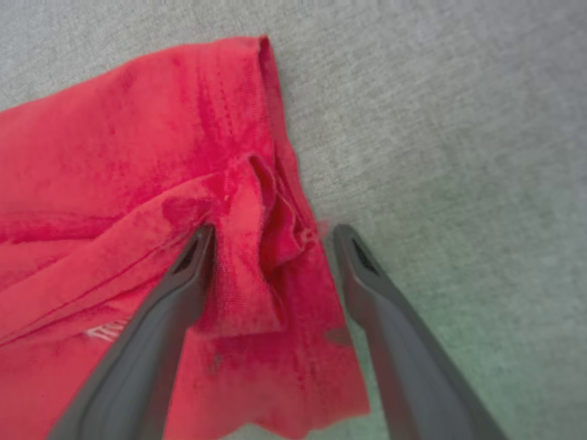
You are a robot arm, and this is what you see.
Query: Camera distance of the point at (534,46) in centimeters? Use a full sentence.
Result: The z-distance from the camera to the point at (534,46) is 8.7 centimeters.
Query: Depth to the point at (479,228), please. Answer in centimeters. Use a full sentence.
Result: The point at (479,228) lies at roughly 8.9 centimeters from the camera.
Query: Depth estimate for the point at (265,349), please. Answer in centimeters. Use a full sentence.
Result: The point at (265,349) has a depth from the camera of 9.3 centimeters.
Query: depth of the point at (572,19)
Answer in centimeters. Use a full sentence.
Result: Measured from the camera, the point at (572,19) is 8.6 centimeters away.
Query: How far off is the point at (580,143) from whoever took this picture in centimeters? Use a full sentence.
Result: The point at (580,143) appears at a camera distance of 8.4 centimeters.
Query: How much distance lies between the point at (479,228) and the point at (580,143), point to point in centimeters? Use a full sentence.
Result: As the crow flies, the point at (479,228) to the point at (580,143) is 3.5 centimeters.
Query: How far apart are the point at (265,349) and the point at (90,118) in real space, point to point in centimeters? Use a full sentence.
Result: The distance of the point at (265,349) from the point at (90,118) is about 9.6 centimeters.
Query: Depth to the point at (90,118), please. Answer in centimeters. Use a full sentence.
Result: From the lens, the point at (90,118) is about 9.5 centimeters away.
